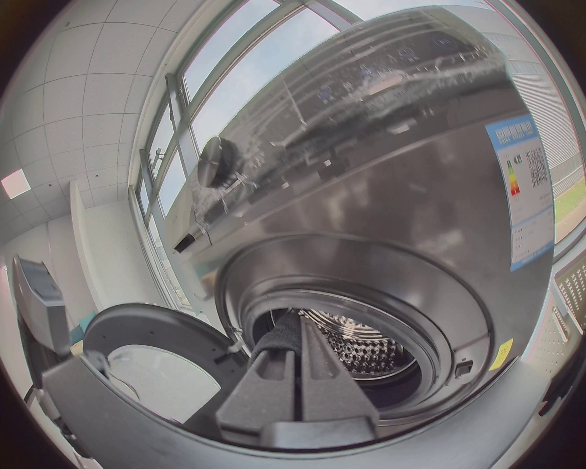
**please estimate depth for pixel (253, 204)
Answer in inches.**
6.0 in

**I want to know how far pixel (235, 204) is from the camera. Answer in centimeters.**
16.2 cm

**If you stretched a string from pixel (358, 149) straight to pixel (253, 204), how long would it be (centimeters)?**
10.5 cm

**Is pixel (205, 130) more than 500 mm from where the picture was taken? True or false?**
true

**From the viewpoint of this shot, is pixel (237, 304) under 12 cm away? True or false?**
false

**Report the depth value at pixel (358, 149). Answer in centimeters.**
9.5 cm

